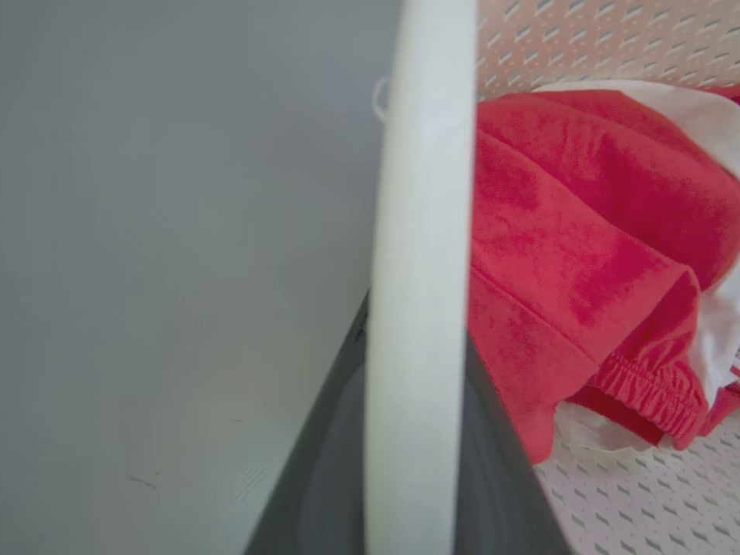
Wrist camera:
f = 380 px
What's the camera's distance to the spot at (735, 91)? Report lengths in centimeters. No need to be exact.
It's 14 cm away.

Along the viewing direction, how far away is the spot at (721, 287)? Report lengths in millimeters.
128 mm, roughly.

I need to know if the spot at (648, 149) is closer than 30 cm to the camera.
yep

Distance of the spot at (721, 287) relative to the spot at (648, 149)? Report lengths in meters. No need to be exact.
~0.06 m

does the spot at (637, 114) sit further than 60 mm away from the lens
yep

